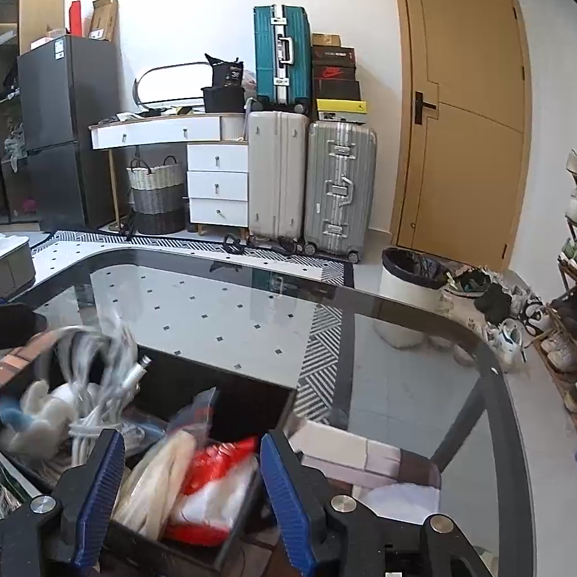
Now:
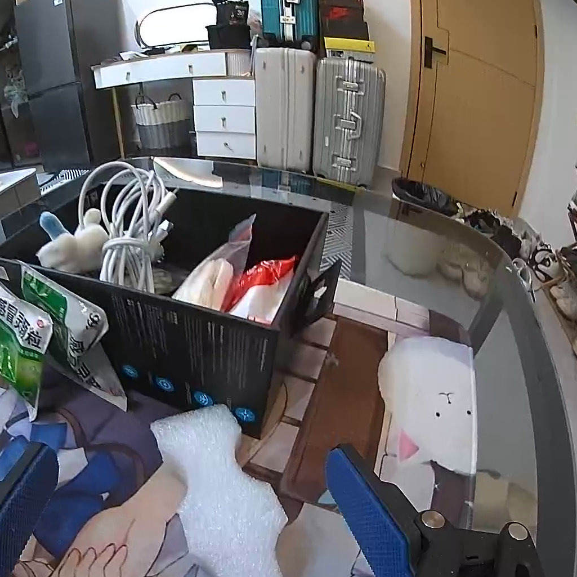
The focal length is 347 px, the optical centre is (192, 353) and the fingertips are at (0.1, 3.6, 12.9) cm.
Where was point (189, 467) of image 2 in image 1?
out of view
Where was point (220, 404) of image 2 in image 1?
out of view
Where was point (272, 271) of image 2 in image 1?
[230, 457]
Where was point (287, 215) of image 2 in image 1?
[251, 391]
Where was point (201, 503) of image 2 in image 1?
out of view
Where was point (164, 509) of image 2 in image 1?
out of view
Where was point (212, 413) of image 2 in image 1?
out of view
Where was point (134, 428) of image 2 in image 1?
out of view
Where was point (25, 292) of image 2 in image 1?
[0, 473]
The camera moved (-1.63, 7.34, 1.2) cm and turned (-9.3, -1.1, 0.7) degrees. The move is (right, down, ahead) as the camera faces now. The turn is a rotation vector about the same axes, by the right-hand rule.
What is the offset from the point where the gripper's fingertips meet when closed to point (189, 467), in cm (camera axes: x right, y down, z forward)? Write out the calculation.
In image 1: out of view, so can't triangulate
Depth by eye ≈ 13.9 cm
Right of the camera = (x − centre x) × depth ÷ focal length = (189 − 192) × 13.9 ÷ 347 = -0.1 cm
Down from the camera = (y − centre y) × depth ÷ focal length = (467 − 353) × 13.9 ÷ 347 = 4.6 cm
Offset = (right, down, depth) − fingertips = (-0.1, 4.6, 13.9) − (0.1, 3.6, 12.9) = (-0.2, 1.0, 1.0) cm
Between the fingers? maybe
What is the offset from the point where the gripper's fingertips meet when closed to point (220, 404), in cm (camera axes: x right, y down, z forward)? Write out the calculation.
In image 1: out of view, so can't triangulate
Depth by eye ≈ 16.2 cm
Right of the camera = (x − centre x) × depth ÷ focal length = (220 − 192) × 16.2 ÷ 347 = 1.3 cm
Down from the camera = (y − centre y) × depth ÷ focal length = (404 − 353) × 16.2 ÷ 347 = 2.4 cm
Offset = (right, down, depth) − fingertips = (1.3, 2.4, 16.2) − (0.1, 3.6, 12.9) = (1.2, -1.2, 3.3) cm
Between the fingers? no
